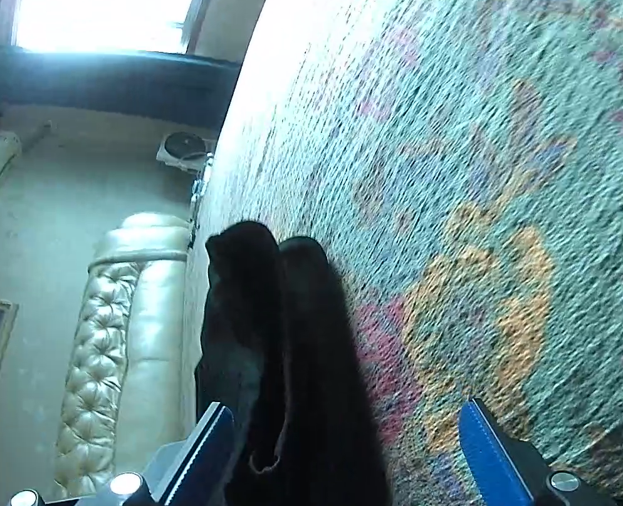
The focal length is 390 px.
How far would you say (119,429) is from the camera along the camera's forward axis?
4.839 feet

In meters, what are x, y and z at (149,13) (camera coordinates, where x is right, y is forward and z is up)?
(-1.637, 3.014, 2.417)

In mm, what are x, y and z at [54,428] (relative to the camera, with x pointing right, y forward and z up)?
(-1505, 1651, -905)

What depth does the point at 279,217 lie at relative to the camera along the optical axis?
1.138 feet

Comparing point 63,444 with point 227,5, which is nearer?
point 63,444

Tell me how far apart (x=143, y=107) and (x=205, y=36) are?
95.8cm

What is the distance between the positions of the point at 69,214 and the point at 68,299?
0.933 meters

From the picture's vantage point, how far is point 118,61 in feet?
9.939

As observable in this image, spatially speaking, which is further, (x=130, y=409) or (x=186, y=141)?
(x=186, y=141)

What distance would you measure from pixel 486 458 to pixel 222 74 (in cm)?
388.7

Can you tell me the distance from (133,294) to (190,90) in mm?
2355

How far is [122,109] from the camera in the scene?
350.0 centimetres

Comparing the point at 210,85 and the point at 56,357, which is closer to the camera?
the point at 56,357

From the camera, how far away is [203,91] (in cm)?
351.2

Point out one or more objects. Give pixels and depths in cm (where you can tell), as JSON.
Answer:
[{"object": "cream sofa", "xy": [121, 340], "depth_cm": 182.6}, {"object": "pants", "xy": [309, 377]}]

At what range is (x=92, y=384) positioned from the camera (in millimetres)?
1643

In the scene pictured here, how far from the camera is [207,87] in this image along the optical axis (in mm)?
3484

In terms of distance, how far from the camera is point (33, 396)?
173.7 cm
